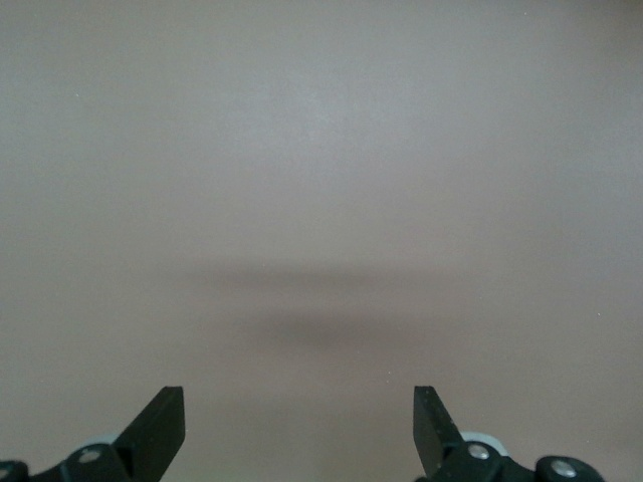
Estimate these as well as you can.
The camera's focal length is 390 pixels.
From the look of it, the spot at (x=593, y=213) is 57.8 cm from the camera.
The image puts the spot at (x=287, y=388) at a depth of 62.0 cm.
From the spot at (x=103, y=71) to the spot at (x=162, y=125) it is 10.6 cm.
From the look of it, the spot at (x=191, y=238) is 57.9 cm from the camera.
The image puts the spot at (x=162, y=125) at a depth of 55.2 cm.
